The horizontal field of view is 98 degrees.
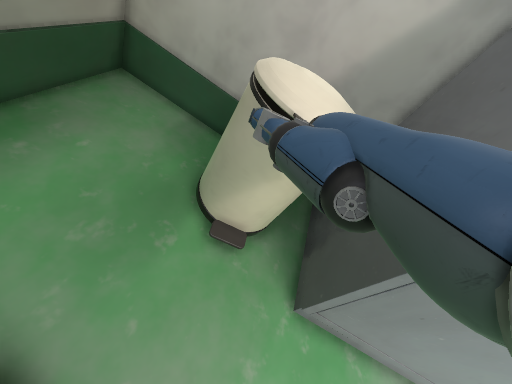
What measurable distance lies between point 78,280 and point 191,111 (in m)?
0.615

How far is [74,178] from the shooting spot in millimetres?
496

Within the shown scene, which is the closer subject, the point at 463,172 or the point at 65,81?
the point at 463,172

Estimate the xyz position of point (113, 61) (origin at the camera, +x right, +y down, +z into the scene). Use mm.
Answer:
(-469, -430, 737)

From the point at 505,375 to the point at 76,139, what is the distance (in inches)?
41.68

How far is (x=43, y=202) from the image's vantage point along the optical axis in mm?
442

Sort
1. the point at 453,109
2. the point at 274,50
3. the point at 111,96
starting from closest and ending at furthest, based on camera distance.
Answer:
the point at 453,109, the point at 274,50, the point at 111,96

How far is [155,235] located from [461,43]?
81.3 cm

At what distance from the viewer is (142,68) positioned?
76.4 cm

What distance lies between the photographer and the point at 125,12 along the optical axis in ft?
2.222

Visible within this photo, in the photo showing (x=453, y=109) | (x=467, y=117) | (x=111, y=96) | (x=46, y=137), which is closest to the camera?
(x=467, y=117)

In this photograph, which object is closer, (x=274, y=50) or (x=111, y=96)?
(x=274, y=50)

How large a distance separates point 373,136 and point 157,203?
1.775ft

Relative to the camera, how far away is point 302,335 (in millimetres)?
538

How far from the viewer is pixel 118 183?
538mm

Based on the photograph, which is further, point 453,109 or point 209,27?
point 209,27

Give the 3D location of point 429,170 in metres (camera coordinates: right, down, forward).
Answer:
(0.060, -0.007, 0.078)

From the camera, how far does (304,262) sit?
65.4 cm

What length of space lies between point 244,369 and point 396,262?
0.353m

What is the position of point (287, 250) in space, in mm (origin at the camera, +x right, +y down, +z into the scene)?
(94, 175, 668)

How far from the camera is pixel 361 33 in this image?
0.542m

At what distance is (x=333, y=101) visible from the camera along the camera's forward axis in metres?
0.387

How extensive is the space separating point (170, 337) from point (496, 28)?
907mm
